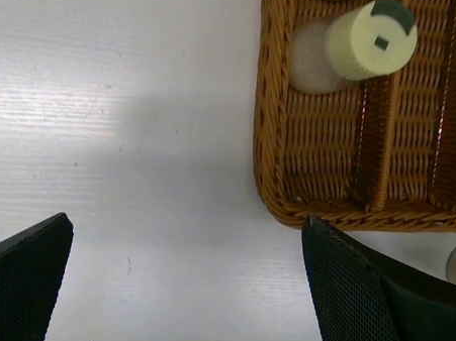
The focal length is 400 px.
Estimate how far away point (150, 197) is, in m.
0.356
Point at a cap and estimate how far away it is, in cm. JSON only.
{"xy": [372, 39], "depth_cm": 24.9}
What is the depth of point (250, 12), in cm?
34.8
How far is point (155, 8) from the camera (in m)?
0.335
